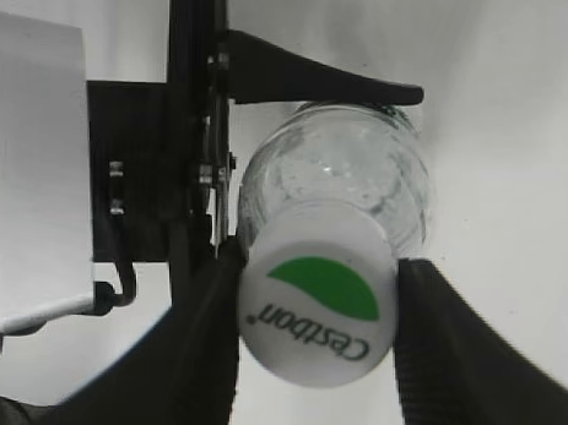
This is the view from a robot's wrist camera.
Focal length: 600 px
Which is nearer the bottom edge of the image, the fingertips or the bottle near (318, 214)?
the fingertips
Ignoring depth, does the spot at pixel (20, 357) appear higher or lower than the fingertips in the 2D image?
lower
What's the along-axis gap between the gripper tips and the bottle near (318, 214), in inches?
about 0.3 in
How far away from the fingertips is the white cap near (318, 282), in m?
about 0.008 m
